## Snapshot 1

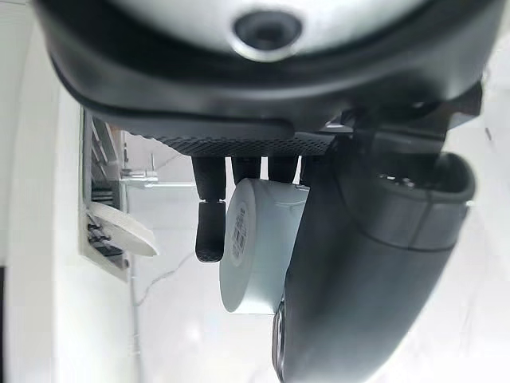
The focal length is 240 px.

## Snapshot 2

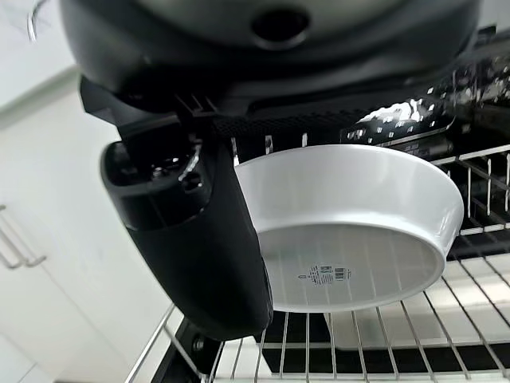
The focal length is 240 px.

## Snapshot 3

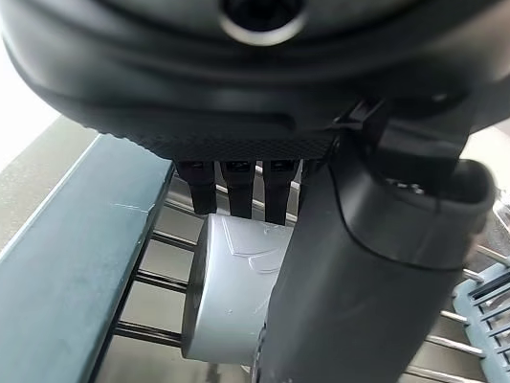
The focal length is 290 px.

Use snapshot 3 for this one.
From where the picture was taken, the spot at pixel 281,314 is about 7 centimetres away.
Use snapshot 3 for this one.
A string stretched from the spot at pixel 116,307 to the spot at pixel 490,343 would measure 33 centimetres.
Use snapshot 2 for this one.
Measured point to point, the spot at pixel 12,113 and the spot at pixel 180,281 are 46 centimetres apart.
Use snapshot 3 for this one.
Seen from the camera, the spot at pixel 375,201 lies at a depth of 5 centimetres.
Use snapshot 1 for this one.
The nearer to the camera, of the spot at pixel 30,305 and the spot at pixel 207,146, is the spot at pixel 207,146.
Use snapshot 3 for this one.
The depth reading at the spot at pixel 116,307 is 8 centimetres.
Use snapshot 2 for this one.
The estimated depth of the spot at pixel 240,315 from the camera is 8 centimetres.
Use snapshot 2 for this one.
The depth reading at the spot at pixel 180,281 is 7 centimetres.
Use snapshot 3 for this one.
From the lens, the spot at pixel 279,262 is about 12 centimetres away.
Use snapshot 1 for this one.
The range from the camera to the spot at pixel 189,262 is 78 centimetres.
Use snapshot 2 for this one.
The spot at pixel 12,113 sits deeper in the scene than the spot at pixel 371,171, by 24 centimetres.
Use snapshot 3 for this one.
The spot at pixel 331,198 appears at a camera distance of 6 centimetres.
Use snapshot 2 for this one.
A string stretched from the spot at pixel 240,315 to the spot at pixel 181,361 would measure 17 centimetres.
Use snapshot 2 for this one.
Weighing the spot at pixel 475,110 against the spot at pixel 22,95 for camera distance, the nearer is the spot at pixel 475,110.
